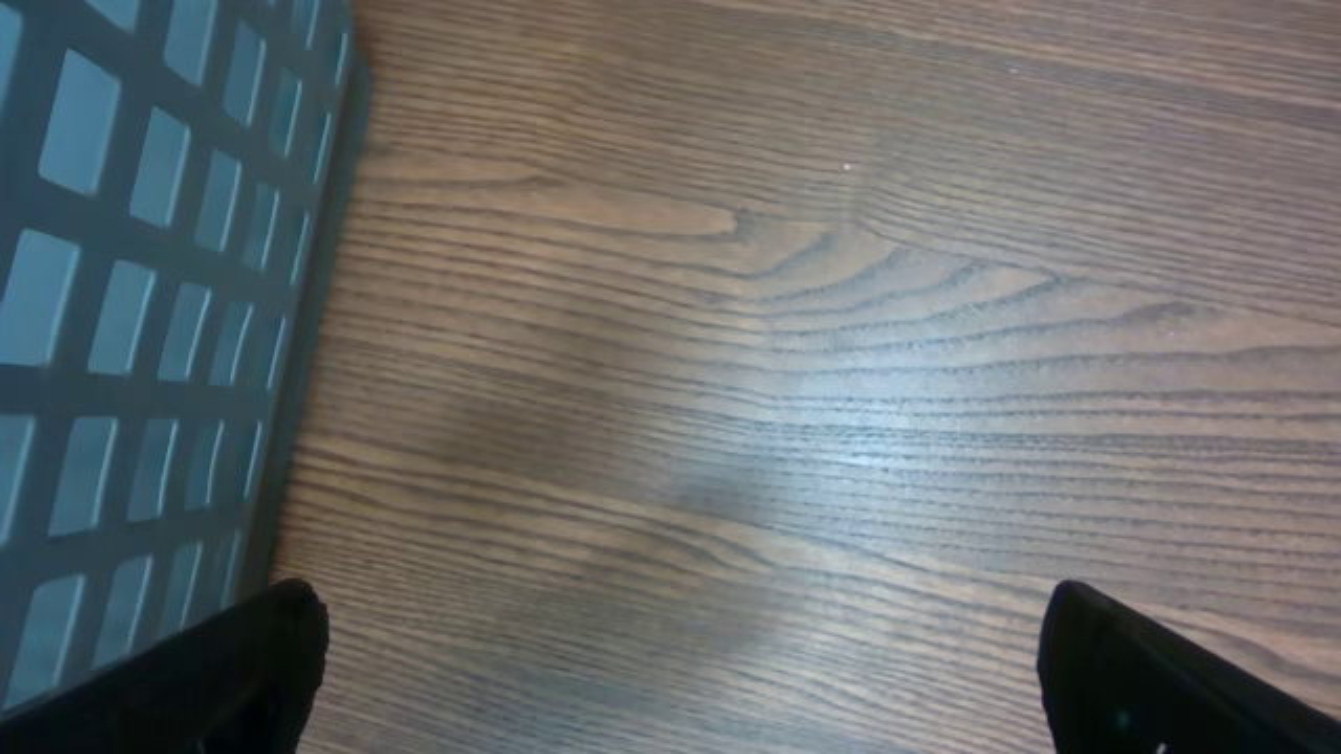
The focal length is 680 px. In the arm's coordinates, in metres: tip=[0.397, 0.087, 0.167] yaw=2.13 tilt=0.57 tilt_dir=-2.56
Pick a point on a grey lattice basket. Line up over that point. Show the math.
Grey lattice basket: pixel (183, 103)
Going straight down, the gripper lands at: (677, 516)
Gap right in the image ≈ -0.119 m
Gap up in the image ≈ 0.106 m
Image right, in the arm's axes = (cos(yaw), sin(yaw)) = (cos(2.13), sin(2.13)) = (-0.531, 0.848)
Image up, in the arm's axes = (-sin(yaw), cos(yaw)) = (-0.848, -0.531)
Move = gap right × image right + gap up × image up = -0.119 × (-0.531, 0.848) + 0.106 × (-0.848, -0.531) = (-0.027, -0.157) m
Target = tip + move = (0.397, 0.087) + (-0.027, -0.157) = (0.370, -0.070) m
Distance to move = √((-0.027)² + (-0.157)²) = 0.159 m
Lined up before the move (within 0.02 m)? 0.159 ≥ 0.02, so no
